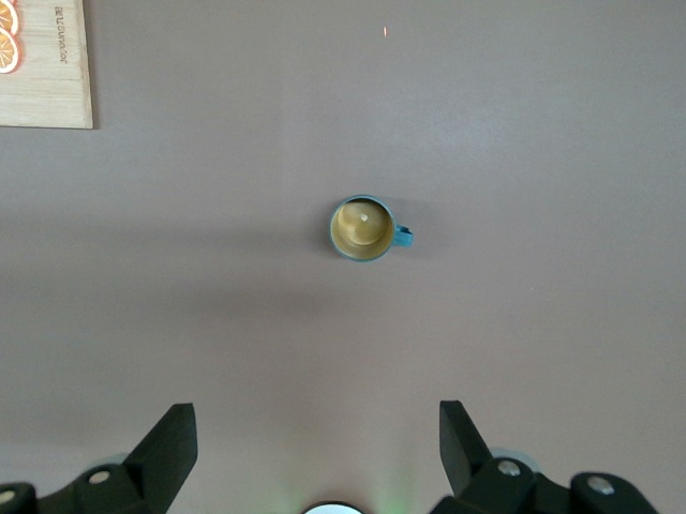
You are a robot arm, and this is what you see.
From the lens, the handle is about 587 mm away.
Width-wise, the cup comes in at 92 mm.
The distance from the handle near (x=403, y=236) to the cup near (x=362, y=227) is 61 mm.
